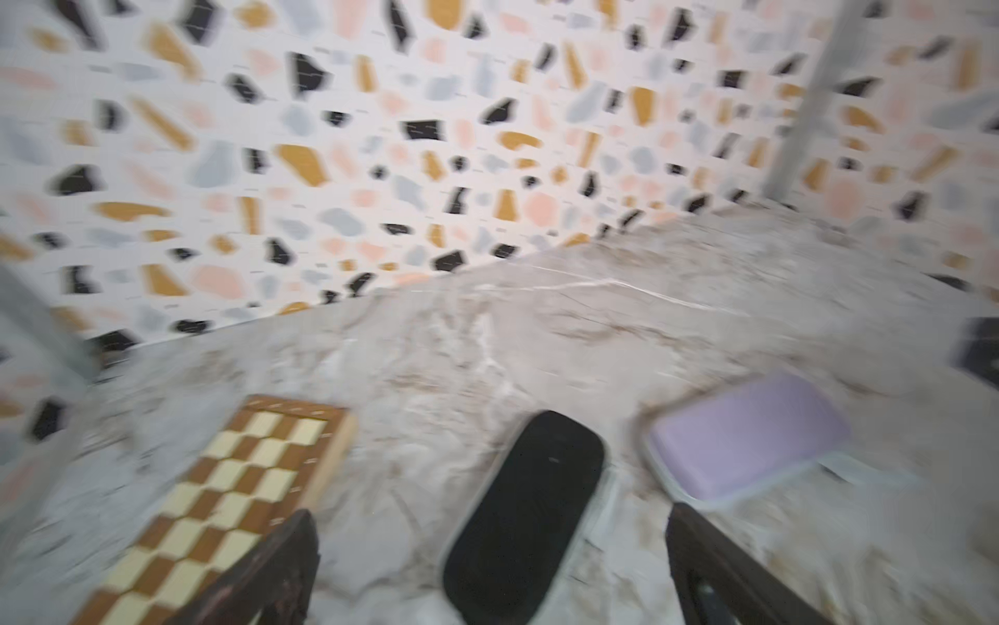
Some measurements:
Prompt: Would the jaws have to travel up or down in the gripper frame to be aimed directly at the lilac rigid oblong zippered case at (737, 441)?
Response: Shift down.

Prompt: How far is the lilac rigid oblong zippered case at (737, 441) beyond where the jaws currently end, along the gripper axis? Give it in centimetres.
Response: 19.7 cm or so.

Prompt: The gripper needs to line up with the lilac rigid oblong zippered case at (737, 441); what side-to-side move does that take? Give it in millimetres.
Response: That's 241 mm right.

